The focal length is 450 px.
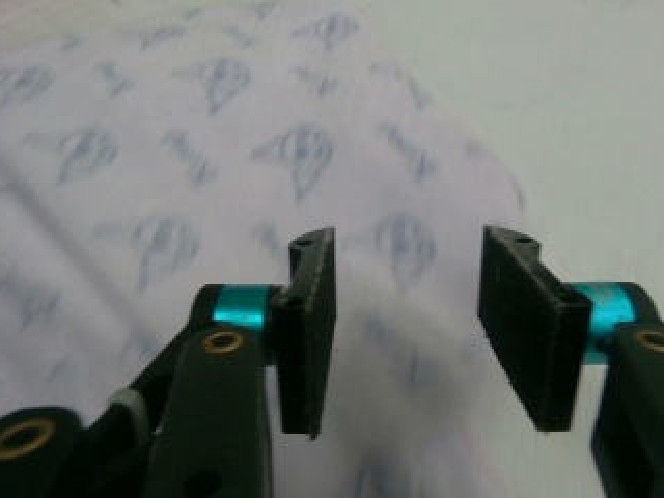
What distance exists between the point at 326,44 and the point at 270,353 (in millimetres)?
238

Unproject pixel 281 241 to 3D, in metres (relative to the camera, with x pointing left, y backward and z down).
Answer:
(0.021, -0.189, -0.003)

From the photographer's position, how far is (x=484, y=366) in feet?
0.487

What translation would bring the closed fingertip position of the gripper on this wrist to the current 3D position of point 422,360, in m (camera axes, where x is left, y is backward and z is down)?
(-0.014, -0.041, 0.032)

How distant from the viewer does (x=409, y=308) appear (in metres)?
0.164

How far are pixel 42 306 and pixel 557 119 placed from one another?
0.240 meters

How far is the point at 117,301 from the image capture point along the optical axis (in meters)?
0.181

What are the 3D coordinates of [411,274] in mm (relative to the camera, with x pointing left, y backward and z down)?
(-31, -172, 10)

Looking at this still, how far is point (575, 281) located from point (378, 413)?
88mm

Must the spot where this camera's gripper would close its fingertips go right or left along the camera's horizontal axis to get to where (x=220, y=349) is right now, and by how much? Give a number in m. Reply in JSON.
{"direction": "left", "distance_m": 0.033}

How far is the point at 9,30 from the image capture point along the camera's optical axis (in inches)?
12.57

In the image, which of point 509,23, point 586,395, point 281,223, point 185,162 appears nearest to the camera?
point 586,395

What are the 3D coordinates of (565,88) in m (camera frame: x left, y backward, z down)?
(-0.121, -0.224, -0.083)

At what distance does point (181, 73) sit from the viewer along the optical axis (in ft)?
0.878

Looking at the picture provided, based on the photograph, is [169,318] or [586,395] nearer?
[586,395]

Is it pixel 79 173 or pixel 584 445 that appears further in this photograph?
pixel 79 173

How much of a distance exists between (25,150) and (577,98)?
0.283 m

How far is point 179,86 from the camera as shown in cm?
26.0

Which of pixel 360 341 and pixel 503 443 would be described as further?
pixel 360 341

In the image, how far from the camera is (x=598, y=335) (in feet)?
0.236

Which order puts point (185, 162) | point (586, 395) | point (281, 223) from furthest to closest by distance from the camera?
point (185, 162) > point (281, 223) > point (586, 395)

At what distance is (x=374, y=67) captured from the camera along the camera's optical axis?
0.822 feet

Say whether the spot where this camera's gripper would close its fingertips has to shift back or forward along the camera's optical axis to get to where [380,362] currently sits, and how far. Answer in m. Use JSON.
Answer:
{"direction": "forward", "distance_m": 0.042}

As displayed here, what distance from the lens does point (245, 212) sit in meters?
0.200

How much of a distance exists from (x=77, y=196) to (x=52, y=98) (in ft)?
0.287

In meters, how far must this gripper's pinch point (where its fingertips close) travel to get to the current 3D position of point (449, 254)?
0.071

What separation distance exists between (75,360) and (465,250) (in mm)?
151
